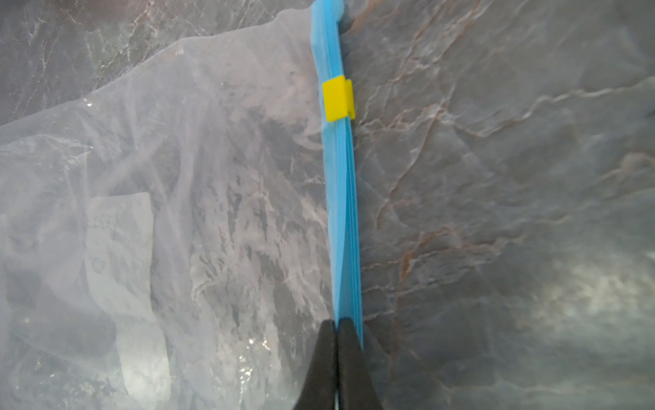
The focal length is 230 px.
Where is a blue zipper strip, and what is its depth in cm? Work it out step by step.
Pixel: (324, 33)
Endpoints: (324, 173), (354, 171)
Apparent span = √((354 − 324)² + (173 − 171)²) = 30 px
Physical span ≈ 1.3 cm
Depth = focal length × physical span / apparent span = 230 × 1.3 / 30 = 10.0 cm
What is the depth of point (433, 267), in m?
0.08
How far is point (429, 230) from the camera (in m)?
0.08
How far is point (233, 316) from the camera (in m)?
0.12
